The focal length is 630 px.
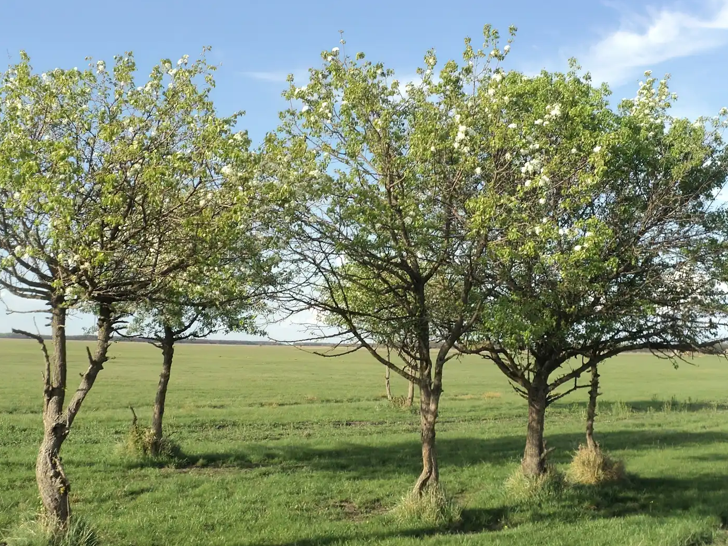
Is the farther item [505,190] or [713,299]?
[713,299]

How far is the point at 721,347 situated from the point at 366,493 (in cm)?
1216

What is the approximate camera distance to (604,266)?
1426cm

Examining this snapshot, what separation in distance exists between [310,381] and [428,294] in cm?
6000

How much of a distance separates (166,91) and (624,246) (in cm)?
1222

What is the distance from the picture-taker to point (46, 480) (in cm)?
1264

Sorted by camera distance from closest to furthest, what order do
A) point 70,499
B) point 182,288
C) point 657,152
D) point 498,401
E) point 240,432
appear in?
point 182,288 < point 70,499 < point 657,152 < point 240,432 < point 498,401

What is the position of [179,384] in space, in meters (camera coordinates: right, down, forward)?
(-19.70, 11.91, 67.31)

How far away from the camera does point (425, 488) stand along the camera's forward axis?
16.8 metres

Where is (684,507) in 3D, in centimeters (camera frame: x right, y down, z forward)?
(923, 677, 1825)

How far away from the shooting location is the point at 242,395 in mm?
56184

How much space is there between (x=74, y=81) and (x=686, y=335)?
17.8m

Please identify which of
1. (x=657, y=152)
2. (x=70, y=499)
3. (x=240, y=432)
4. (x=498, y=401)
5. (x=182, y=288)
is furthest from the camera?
(x=498, y=401)

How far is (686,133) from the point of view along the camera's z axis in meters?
18.2

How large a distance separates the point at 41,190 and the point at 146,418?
30.1 metres

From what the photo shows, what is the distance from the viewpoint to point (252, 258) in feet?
47.7

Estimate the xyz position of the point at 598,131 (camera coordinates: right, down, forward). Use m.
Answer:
(6.11, -3.68, 16.66)

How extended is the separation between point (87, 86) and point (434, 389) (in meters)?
11.3

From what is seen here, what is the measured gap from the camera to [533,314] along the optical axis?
15.6 metres

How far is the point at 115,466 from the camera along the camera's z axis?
22673mm

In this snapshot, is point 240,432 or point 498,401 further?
point 498,401

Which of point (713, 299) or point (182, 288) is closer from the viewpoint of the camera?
point (182, 288)

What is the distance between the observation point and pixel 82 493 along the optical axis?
18.5 metres
